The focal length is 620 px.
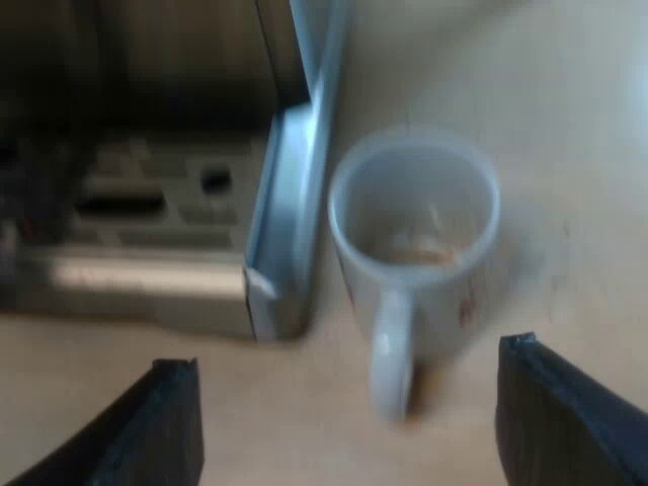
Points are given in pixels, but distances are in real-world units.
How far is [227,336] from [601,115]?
0.29 meters

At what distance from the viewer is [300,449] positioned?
0.34 meters

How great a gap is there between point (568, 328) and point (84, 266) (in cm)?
27.8

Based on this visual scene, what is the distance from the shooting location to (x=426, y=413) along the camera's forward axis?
1.123 feet

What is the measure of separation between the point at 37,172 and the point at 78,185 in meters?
0.03

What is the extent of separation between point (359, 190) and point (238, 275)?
0.08 metres

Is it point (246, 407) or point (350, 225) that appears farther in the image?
point (246, 407)

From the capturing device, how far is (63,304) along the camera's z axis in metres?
0.38

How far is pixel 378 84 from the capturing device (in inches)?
18.58

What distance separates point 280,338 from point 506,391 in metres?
0.27

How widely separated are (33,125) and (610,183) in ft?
1.24

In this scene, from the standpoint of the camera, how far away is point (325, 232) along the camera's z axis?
0.41 metres

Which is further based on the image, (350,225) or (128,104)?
(128,104)

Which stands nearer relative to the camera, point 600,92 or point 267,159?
point 267,159

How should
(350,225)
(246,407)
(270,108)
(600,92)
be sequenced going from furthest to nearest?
(600,92) > (270,108) > (246,407) > (350,225)

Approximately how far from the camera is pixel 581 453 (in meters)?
0.08

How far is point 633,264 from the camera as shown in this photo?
0.37 metres

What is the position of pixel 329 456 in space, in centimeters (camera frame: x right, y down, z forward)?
(-0.2, 11.0, 33.7)

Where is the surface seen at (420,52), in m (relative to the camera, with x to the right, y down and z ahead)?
(0.068, -0.158, 0.485)

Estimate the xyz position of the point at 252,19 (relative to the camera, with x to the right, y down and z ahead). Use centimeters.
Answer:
(-4.4, -12.9, 34.1)

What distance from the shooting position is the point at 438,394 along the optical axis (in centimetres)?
34.7

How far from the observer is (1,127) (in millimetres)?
413

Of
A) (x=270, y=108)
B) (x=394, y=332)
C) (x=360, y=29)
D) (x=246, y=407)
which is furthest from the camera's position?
(x=360, y=29)
